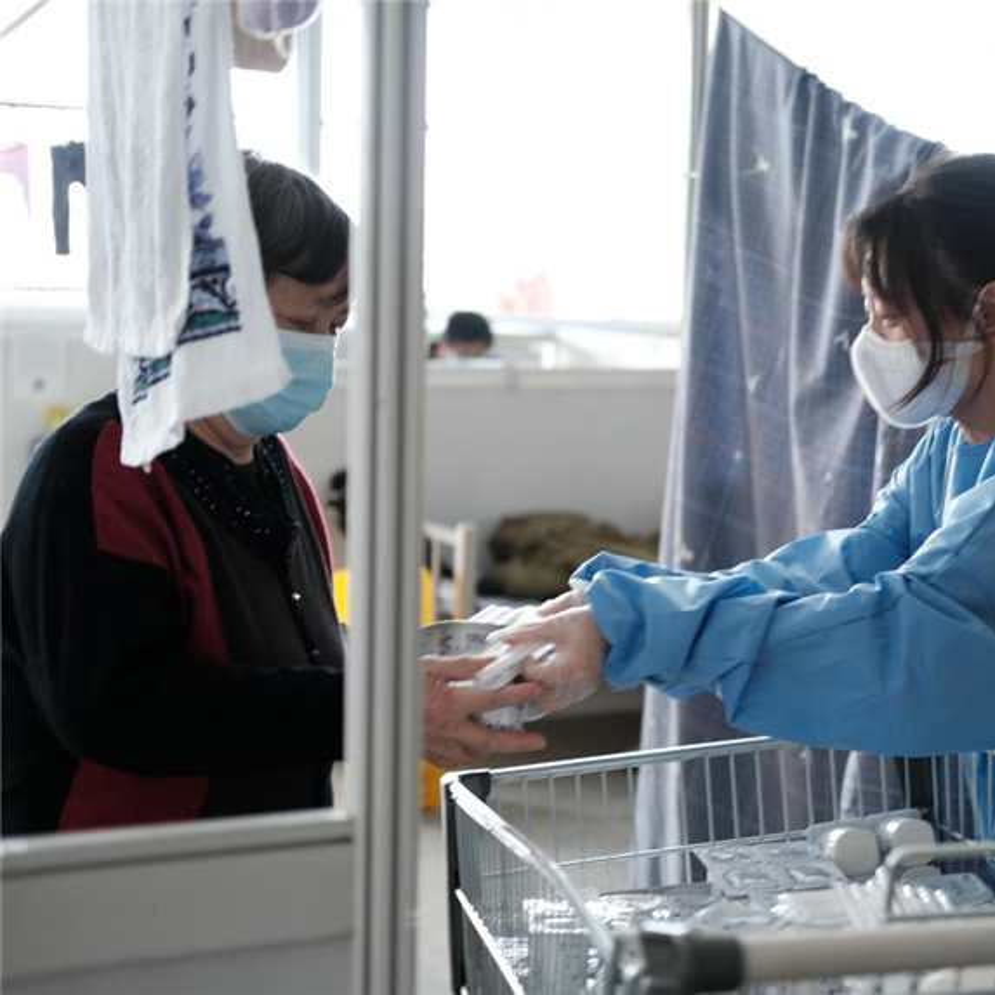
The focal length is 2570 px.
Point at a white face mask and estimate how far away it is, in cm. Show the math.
Location: (905, 375)
Edges: (851, 367), (968, 386)
Apparent span = sqrt((968 - 851)**2 + (386 - 367)**2) = 119 px
Physical span ~ 12.3 cm
Depth = focal length * physical span / apparent span = 2570 * 12.3 / 119 = 265.6 cm
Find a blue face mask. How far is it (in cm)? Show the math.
Location: (296, 391)
Edges: (254, 436), (332, 336)
Apparent span = sqrt((332 - 254)**2 + (436 - 336)**2) = 127 px
Physical span ~ 12.7 cm
Depth = focal length * physical span / apparent span = 2570 * 12.7 / 127 = 257.0 cm
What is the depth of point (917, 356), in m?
2.647
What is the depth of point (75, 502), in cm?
241.6
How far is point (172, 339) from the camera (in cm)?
214.8
